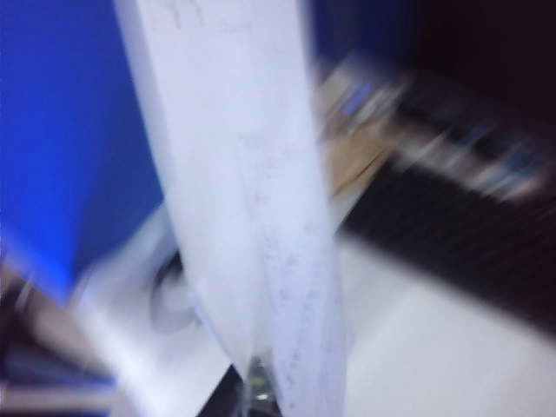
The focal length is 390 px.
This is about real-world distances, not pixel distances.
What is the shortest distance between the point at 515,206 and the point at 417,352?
0.21 metres

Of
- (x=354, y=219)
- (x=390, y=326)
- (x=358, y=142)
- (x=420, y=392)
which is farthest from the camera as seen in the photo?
(x=358, y=142)

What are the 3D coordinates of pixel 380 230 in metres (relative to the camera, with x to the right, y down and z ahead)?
(0.124, 0.030, 0.500)

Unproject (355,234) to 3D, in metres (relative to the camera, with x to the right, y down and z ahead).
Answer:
(0.096, 0.036, 0.521)

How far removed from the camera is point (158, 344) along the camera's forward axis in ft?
1.68

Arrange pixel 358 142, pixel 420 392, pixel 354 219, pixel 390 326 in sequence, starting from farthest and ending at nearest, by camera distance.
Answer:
pixel 358 142 > pixel 354 219 > pixel 390 326 > pixel 420 392

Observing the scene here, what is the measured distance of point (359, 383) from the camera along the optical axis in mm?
434

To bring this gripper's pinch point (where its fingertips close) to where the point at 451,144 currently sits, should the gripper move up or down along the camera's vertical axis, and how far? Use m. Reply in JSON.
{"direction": "up", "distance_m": 0.124}

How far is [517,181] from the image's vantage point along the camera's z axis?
0.50m

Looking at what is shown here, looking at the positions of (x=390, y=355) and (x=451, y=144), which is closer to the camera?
(x=390, y=355)

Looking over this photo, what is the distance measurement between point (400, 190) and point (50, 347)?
16.53 inches

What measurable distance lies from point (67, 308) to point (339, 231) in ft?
1.34

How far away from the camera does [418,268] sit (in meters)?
0.48

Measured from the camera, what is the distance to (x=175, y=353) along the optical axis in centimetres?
50.1

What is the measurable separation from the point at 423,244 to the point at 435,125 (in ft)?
0.64

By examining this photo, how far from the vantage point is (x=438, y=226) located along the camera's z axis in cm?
48.2

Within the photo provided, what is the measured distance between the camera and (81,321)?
55.9cm

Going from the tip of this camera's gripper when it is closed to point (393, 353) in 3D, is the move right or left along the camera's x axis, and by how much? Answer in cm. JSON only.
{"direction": "right", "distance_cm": 13.2}

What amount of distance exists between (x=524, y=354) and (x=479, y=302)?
0.213ft

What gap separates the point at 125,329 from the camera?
1.756 ft

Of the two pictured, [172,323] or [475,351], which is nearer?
[475,351]

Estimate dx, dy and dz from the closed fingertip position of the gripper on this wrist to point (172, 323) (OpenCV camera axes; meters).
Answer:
(-0.138, 0.117, 0.430)

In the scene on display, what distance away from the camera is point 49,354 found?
0.27m

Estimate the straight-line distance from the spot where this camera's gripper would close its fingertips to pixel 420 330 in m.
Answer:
0.41

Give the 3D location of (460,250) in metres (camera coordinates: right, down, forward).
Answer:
(0.205, 0.050, 0.459)

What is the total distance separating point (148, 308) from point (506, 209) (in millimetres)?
476
